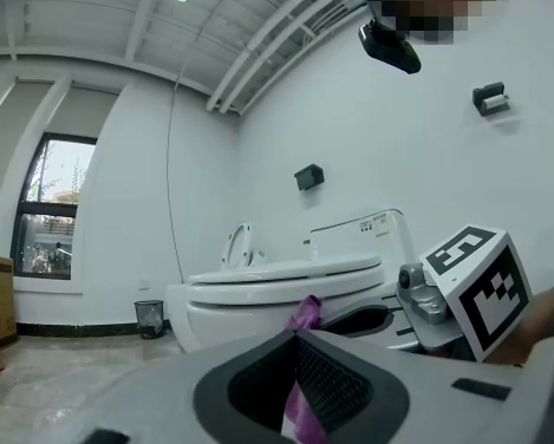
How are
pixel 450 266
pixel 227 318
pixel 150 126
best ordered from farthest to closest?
1. pixel 150 126
2. pixel 227 318
3. pixel 450 266

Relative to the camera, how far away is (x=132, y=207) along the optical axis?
4.493 feet

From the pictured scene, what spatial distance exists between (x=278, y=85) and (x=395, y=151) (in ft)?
5.561

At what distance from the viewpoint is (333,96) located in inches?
46.89

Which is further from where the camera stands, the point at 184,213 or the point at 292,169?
the point at 184,213

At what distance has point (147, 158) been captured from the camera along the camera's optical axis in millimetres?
1541

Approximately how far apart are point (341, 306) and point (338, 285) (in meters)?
0.036

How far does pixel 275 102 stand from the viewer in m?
1.797

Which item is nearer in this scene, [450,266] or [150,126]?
[450,266]

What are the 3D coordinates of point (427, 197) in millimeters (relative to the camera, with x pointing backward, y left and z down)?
(-668, -688, -131)

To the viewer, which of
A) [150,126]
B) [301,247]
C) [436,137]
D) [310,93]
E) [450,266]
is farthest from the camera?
[150,126]

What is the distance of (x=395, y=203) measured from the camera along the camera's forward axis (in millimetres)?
787

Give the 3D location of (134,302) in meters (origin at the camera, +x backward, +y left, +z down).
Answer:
(-1.161, 1.180, 0.619)

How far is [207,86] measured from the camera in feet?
6.558

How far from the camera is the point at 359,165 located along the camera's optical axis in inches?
38.24

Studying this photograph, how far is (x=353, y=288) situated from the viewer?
239 mm

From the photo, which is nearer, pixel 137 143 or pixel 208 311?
pixel 208 311

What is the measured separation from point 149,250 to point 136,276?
0.246 m

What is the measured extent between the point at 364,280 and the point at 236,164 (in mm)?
2222

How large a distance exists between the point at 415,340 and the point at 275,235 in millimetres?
1383

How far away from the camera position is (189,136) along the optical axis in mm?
1898

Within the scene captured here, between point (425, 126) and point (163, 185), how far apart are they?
2048mm

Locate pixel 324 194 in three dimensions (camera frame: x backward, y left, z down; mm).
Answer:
(-1146, -308, -187)
